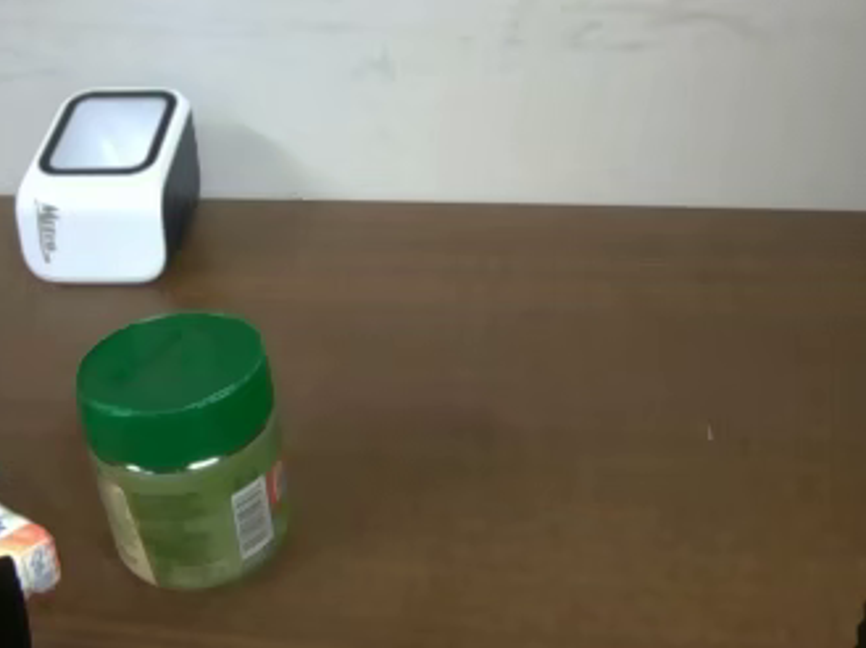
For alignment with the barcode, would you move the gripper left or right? left
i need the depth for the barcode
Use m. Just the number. 0.30
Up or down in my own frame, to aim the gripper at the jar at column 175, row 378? down
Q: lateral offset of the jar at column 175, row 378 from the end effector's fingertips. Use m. left 0.09
